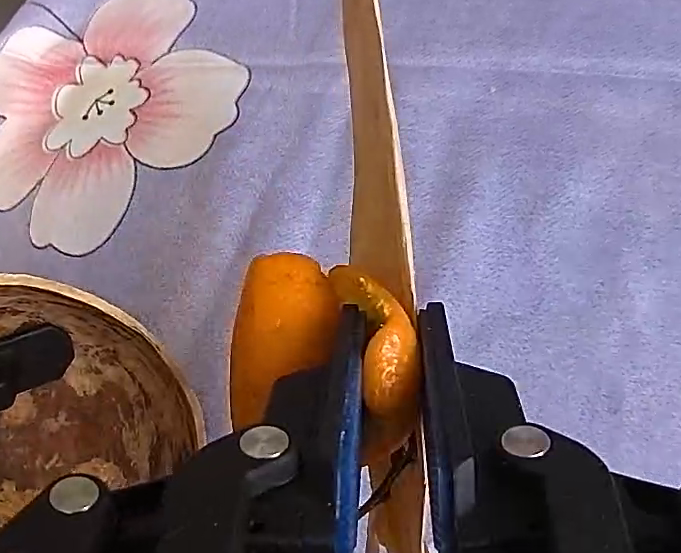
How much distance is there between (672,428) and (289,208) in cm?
16.1

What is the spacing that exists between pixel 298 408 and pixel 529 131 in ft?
0.563

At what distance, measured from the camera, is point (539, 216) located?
0.695ft

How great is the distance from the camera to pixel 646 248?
0.646 ft

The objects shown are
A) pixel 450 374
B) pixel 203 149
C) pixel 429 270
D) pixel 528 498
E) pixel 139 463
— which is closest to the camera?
pixel 528 498

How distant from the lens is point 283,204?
0.239 metres

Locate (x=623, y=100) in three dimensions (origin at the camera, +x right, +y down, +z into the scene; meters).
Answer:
(0.113, -0.068, 0.220)

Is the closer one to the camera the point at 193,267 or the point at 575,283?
the point at 575,283

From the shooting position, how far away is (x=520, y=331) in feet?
0.652

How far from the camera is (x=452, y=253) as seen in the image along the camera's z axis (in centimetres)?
21.4

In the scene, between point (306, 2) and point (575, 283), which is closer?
point (575, 283)

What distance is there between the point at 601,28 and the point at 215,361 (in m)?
0.211

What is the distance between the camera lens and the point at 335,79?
0.258 m

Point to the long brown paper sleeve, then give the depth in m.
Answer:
(375, 126), 0.140 m

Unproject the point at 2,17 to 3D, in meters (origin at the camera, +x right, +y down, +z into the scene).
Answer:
(-0.853, -0.594, 1.253)

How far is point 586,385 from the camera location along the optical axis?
0.186 m

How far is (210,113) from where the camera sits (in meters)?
0.267

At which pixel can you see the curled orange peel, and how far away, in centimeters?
(301, 337), 12.4 centimeters

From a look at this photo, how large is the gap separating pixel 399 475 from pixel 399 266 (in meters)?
0.043
